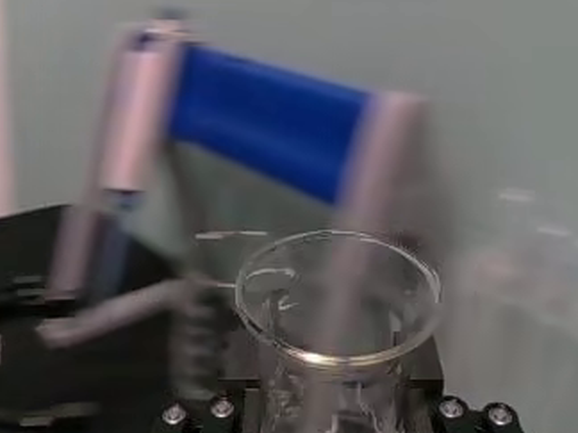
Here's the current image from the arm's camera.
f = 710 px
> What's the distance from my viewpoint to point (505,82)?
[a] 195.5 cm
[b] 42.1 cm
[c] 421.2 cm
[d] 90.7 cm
b
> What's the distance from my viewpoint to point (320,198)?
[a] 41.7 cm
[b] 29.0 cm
a
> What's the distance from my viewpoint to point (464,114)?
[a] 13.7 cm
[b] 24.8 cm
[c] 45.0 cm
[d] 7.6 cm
c
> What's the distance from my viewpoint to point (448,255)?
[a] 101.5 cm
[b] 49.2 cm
b
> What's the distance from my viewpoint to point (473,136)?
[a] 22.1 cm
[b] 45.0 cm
b
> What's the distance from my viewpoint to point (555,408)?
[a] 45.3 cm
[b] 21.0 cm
a
